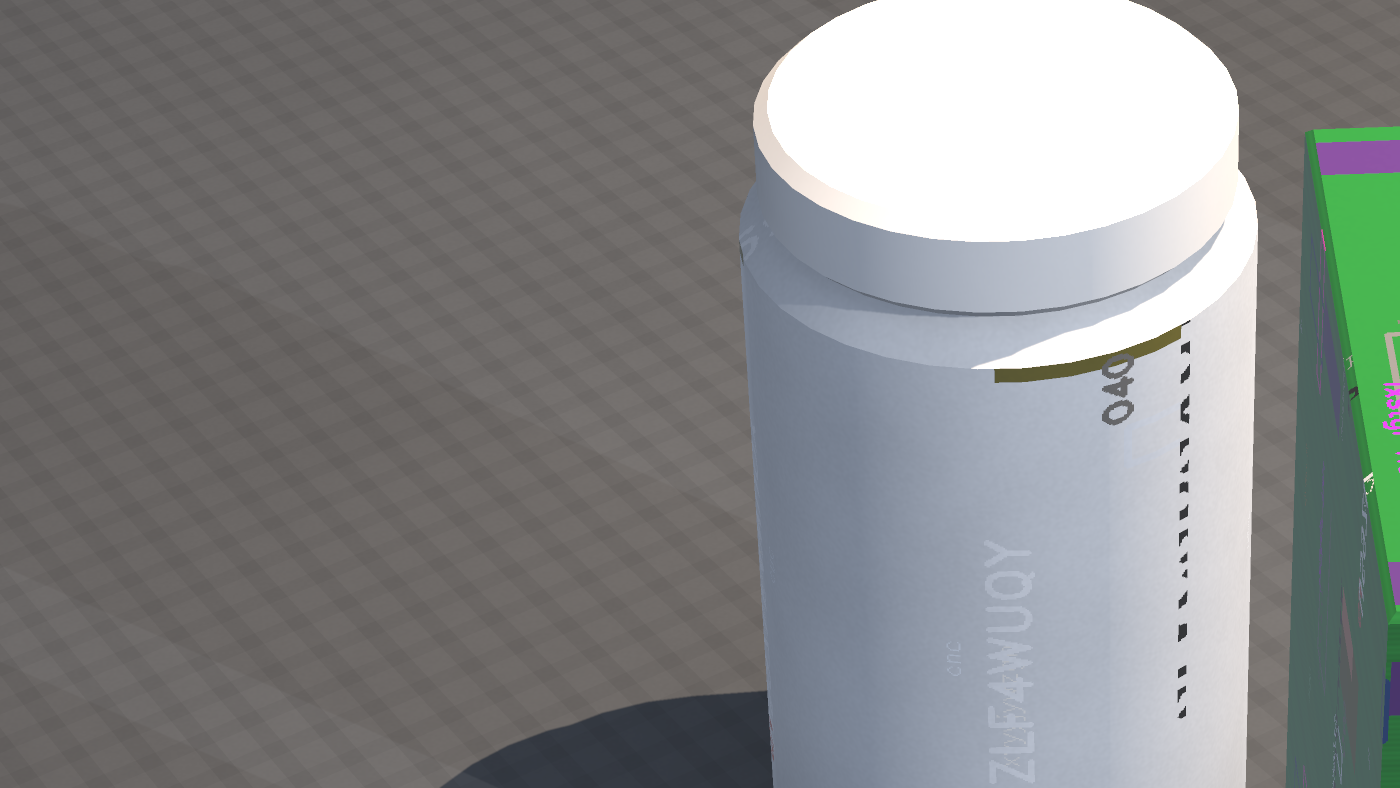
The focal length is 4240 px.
> in the picture how much farther away point (106, 667) is than point (1181, 225)
Give it in cm.
Roughly 13.4 cm.
> From where this photo was taken, how far away is point (1019, 519), in cm?
Its depth is about 56.7 cm.
> Who's farther from the camera here, point (1243, 148) or the jar seen at (1002, 399)?
Point (1243, 148) is more distant.
